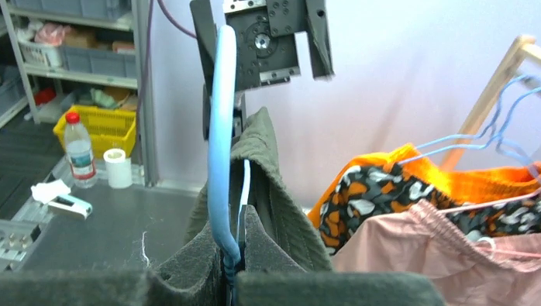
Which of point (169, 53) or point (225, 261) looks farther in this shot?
point (169, 53)

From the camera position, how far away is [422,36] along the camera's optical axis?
2.426 ft

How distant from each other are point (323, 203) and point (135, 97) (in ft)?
6.949

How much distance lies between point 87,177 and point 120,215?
0.153 meters

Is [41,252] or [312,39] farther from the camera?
[41,252]

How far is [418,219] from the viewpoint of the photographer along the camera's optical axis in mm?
482

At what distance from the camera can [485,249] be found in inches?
20.38

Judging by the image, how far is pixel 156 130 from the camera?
35.24 inches

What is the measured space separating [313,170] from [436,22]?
0.456 meters

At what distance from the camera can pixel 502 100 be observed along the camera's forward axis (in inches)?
20.98

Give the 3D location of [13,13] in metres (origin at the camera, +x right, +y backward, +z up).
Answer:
(-1.555, -1.960, 0.845)

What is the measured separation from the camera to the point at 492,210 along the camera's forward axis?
1.819ft

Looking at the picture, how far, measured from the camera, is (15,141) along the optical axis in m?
2.166

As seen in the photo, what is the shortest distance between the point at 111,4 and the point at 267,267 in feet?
7.283

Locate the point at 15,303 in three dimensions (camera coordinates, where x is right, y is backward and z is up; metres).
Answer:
(-0.024, -0.030, -0.014)

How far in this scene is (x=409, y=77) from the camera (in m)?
0.794

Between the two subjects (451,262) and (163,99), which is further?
(163,99)

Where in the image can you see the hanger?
[219,135]
